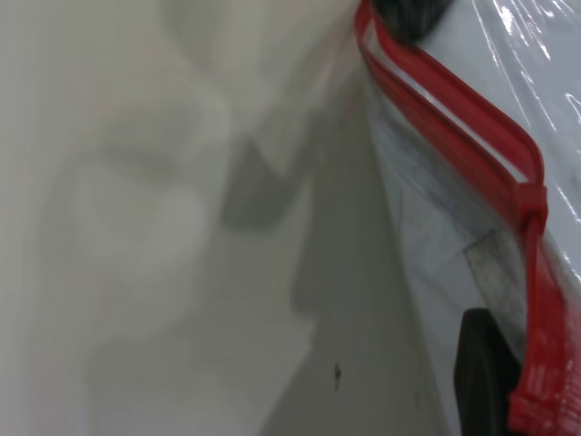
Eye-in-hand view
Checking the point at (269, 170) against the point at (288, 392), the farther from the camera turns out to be the point at (269, 170).
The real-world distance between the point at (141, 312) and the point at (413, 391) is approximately 10.2cm.
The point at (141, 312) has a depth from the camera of 18.9cm.
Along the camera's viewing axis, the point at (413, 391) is 20.6cm out.
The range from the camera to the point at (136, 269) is 19.4cm.
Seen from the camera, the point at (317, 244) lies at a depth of 22.0cm.
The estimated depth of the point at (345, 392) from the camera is 19.8cm.
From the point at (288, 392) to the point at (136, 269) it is 6.8cm.
